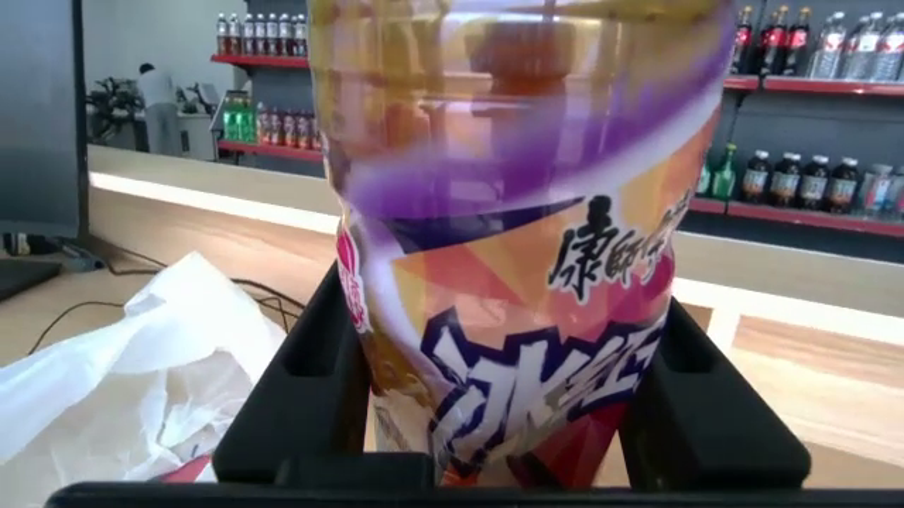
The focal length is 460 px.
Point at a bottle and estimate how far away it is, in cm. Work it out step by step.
Position in the image: (814, 182)
Opposite edges: (809, 209), (819, 155)
Size in the image = √((819 - 809)² + (209 - 155)²) = 55 px
Actual size ≈ 16.7 cm
Distance from the camera = focal length · actual size / size in the image = 460 · 16.7 / 55 = 139.7 cm
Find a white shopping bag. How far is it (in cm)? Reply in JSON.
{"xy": [120, 401], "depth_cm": 37.4}
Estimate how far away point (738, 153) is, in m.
1.526
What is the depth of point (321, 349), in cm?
8.9
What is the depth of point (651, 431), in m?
0.080
